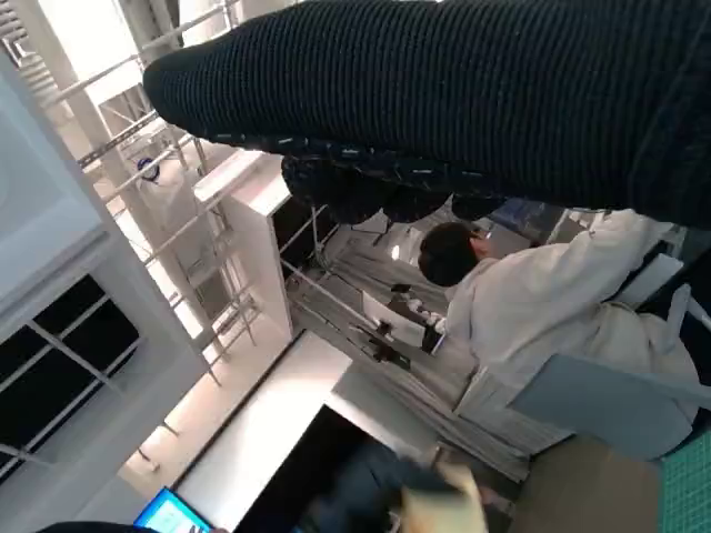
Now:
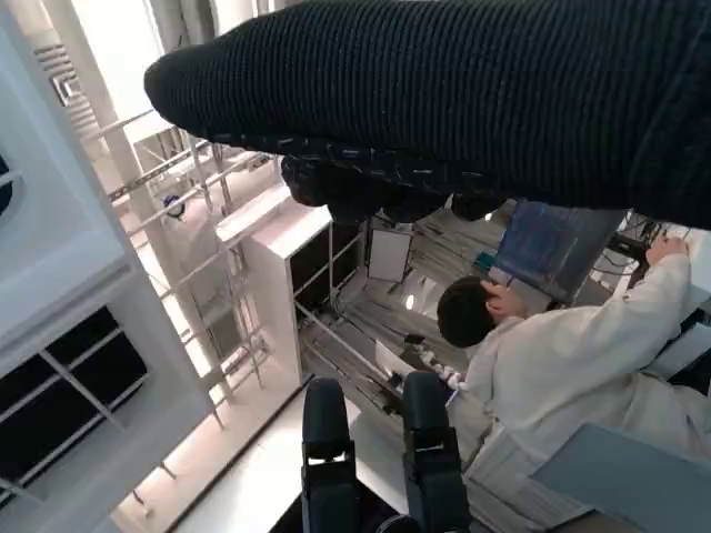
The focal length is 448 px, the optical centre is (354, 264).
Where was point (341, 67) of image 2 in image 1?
on the gripper
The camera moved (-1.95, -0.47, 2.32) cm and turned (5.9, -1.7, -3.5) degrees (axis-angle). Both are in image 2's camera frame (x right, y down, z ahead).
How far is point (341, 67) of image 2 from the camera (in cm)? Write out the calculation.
In image 1: it moves with the camera, so can't triangulate
Depth ≈ 6.7 cm
